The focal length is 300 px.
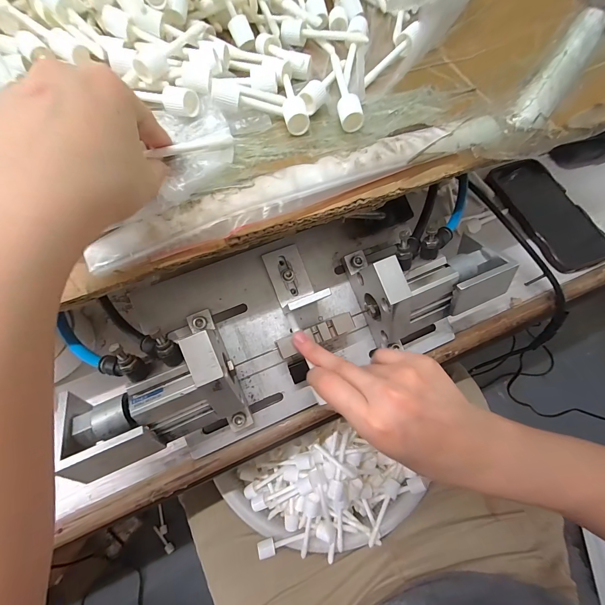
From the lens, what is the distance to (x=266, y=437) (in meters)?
0.282

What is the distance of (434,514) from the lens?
38.5cm

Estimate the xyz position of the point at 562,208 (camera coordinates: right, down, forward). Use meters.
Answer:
(0.353, -0.128, 0.408)

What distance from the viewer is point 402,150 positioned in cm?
21.3

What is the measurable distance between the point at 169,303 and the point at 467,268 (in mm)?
275

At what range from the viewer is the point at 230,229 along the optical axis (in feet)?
0.624

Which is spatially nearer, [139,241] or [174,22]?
[139,241]

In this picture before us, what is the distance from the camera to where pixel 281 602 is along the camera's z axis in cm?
34.7

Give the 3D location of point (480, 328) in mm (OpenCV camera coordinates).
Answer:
(191, 28, 324)

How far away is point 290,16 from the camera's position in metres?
0.288

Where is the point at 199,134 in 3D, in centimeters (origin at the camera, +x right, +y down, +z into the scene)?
(-7.9, -12.8, 23.0)

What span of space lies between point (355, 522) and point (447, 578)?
11.3 centimetres

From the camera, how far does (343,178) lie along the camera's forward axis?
205mm

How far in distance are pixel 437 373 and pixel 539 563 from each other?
0.318 metres

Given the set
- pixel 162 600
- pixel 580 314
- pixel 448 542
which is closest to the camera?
pixel 448 542

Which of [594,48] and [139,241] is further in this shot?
[594,48]

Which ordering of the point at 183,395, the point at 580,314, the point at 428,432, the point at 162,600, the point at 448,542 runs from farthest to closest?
the point at 580,314, the point at 162,600, the point at 448,542, the point at 183,395, the point at 428,432

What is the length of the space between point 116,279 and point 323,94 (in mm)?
211

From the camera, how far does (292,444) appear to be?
39.9cm

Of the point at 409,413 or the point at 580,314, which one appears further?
the point at 580,314

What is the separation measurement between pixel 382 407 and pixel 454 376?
0.424m

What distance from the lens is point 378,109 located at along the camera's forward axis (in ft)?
0.843

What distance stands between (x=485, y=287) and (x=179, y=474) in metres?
0.317
